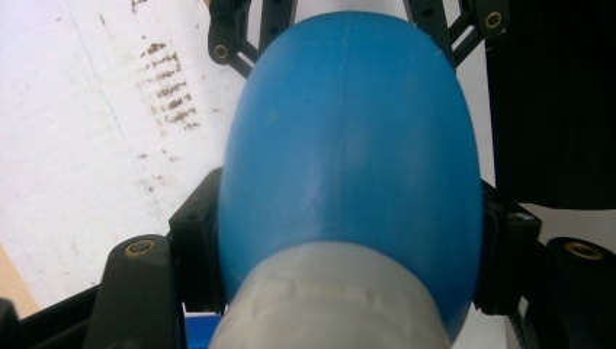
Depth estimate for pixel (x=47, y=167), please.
304 millimeters
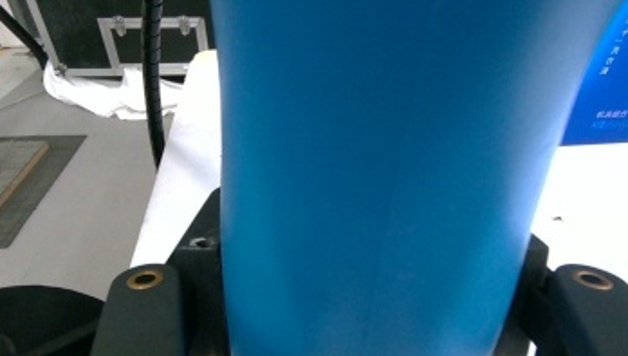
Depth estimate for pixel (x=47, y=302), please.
297 millimeters
